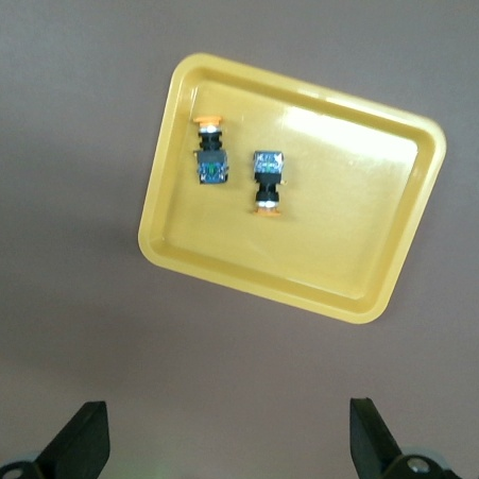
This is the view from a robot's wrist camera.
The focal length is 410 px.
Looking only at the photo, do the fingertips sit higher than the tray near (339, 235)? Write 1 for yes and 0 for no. 0
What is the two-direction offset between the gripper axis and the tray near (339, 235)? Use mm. right 122mm and up 44mm
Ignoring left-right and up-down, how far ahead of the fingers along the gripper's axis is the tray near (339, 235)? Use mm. ~378mm
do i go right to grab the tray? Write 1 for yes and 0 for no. 1
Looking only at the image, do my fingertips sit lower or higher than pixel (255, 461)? higher
